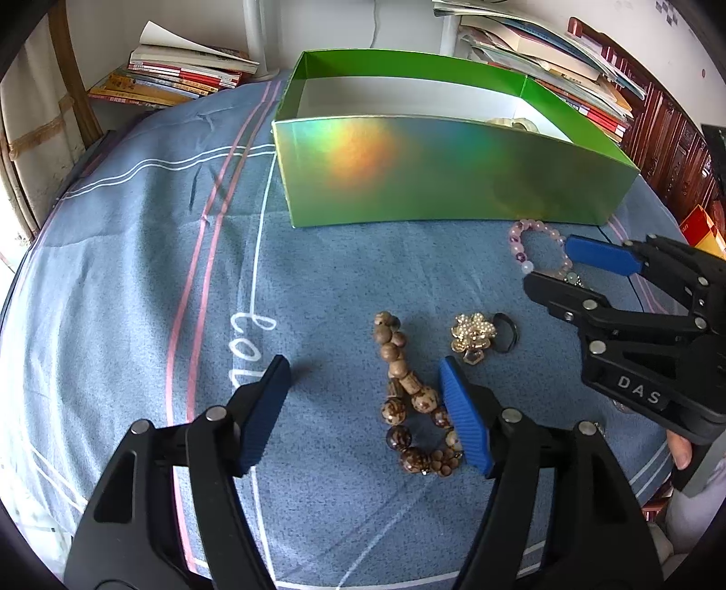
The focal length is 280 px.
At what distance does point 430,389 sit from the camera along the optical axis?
11.1 centimetres

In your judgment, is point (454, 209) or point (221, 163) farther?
point (221, 163)

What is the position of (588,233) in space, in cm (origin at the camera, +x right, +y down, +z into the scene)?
(19.9, -4.8, 18.3)

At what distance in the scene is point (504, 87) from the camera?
24.8cm

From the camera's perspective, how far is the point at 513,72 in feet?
0.748

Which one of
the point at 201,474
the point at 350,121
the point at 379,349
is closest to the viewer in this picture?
the point at 201,474

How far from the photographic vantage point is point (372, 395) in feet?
0.393

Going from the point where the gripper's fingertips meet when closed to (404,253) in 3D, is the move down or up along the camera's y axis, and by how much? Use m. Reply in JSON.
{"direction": "up", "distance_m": 0.055}

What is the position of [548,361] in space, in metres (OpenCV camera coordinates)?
(0.104, 0.041, 0.127)

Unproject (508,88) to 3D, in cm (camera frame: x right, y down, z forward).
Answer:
(18.4, -25.2, 24.9)

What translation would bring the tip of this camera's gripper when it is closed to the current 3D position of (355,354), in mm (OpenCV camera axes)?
(-3, -3, 0)

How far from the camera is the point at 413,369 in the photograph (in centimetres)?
12.6

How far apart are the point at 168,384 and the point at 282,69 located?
22.68 inches

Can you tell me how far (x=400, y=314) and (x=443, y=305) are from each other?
0.024 metres

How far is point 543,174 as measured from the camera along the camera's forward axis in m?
0.140

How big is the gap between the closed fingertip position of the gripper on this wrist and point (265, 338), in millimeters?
49

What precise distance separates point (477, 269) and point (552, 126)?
236 mm

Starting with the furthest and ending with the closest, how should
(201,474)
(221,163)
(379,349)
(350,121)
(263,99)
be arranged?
1. (263,99)
2. (221,163)
3. (379,349)
4. (350,121)
5. (201,474)

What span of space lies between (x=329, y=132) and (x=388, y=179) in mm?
43

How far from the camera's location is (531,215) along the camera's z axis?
175 millimetres

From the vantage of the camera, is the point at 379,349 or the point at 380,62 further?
the point at 380,62

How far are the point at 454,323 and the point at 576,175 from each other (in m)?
0.138

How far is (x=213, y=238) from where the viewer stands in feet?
0.541

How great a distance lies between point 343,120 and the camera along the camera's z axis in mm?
109

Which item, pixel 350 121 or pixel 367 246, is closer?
pixel 350 121

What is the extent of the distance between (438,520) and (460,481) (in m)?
0.021

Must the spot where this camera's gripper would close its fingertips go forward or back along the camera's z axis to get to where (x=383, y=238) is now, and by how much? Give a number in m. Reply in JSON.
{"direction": "forward", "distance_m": 0.037}
